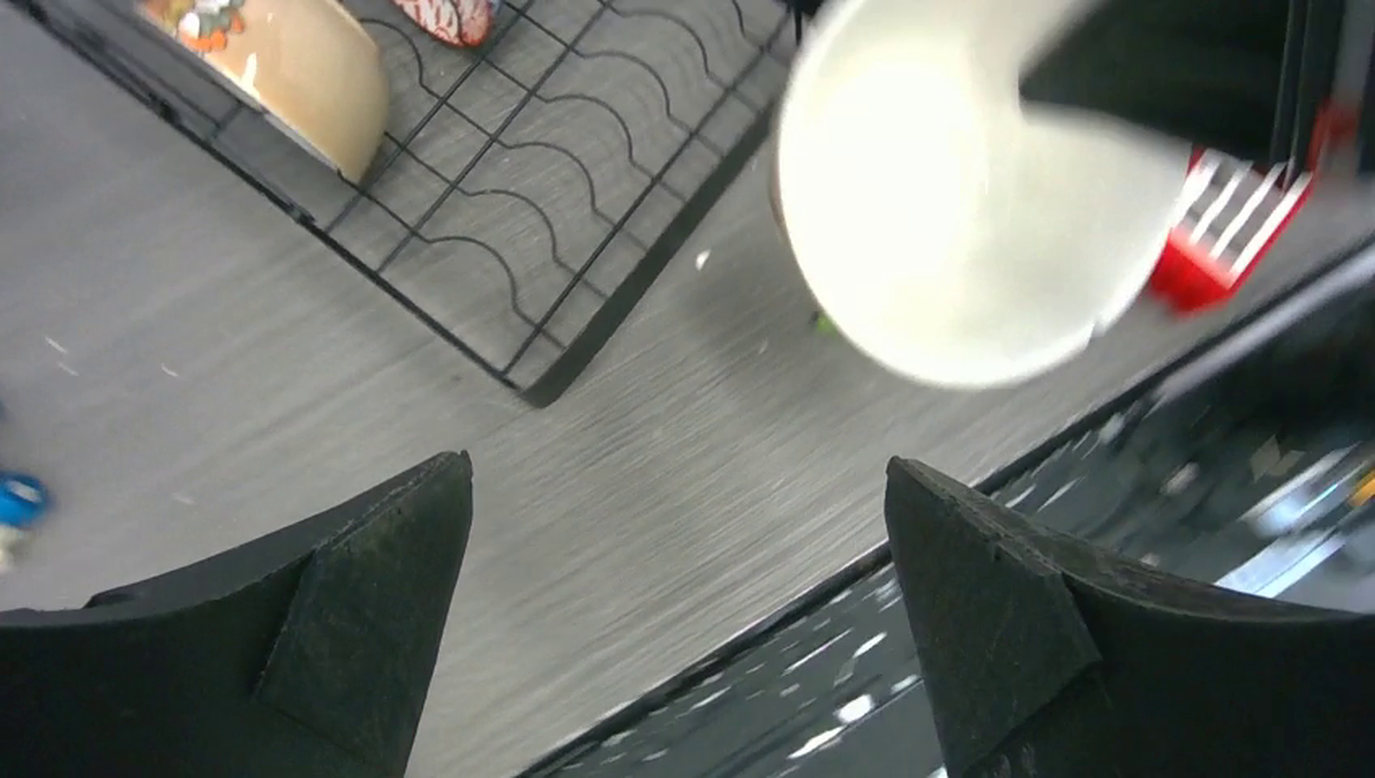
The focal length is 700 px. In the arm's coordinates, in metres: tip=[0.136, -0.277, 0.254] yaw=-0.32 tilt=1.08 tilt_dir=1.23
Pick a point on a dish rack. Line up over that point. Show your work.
Dish rack: at (574, 133)
Going straight down, the gripper lands at: (664, 516)
Error right in the image ≈ -0.056 m
Error up in the image ≈ 0.222 m
Image right, in the arm's axes = (cos(yaw), sin(yaw)) = (cos(-0.32), sin(-0.32)) = (0.949, -0.315)
Image up, in the arm's axes = (-sin(yaw), cos(yaw)) = (0.315, 0.949)
Move = error right × image right + error up × image up = -0.056 × (0.949, -0.315) + 0.222 × (0.315, 0.949) = (0.017, 0.228) m
Target = tip + move = (0.136, -0.277) + (0.017, 0.228) = (0.153, -0.049) m
Length of the move = √(0.017² + 0.228²) = 0.229 m
Lined up already (within 0.02 m)? 0.229 ≥ 0.02, so no
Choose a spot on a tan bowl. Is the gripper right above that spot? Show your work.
Tan bowl: at (294, 52)
Going straight down, the gripper lands at: (664, 516)
Error right in the image ≈ -0.168 m
Error up in the image ≈ 0.197 m
Image right, in the arm's axes = (cos(yaw), sin(yaw)) = (cos(-0.32), sin(-0.32)) = (0.949, -0.315)
Image up, in the arm's axes = (-sin(yaw), cos(yaw)) = (0.315, 0.949)
Move = error right × image right + error up × image up = -0.168 × (0.949, -0.315) + 0.197 × (0.315, 0.949) = (-0.097, 0.240) m
Target = tip + move = (0.136, -0.277) + (-0.097, 0.240) = (0.039, -0.037) m
Length of the move = √((-0.097)² + 0.240²) = 0.259 m
Lined up (within 0.02 m)? 0.259 ≥ 0.02, so no
